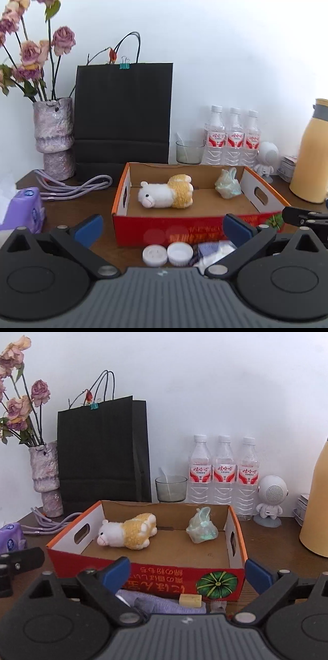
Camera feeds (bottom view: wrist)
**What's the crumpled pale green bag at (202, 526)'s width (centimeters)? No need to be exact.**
Best guess: 6 cm.

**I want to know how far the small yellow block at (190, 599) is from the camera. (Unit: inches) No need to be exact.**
Close to 10 in.

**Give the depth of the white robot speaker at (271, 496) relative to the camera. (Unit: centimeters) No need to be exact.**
Somewhere near 47 cm.

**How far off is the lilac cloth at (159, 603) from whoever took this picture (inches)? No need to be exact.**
It's about 9 in away.

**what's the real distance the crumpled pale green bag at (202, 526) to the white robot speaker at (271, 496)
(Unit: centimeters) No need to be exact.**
roughly 21 cm

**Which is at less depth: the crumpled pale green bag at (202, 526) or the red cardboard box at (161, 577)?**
Looks like the red cardboard box.

